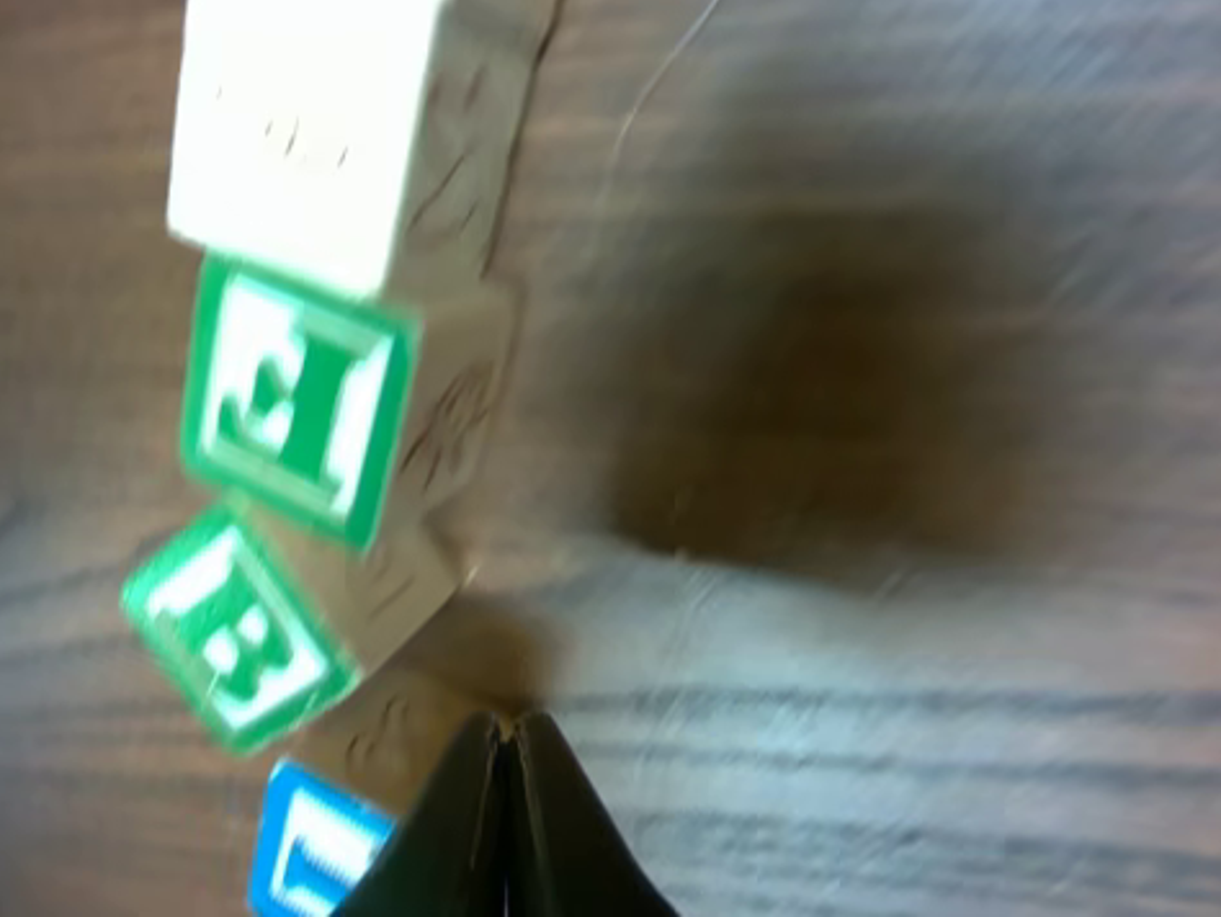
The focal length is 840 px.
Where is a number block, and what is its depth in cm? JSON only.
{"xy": [341, 392], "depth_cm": 9.5}
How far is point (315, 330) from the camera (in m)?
0.094
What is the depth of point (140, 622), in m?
0.118
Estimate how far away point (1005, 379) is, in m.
0.096
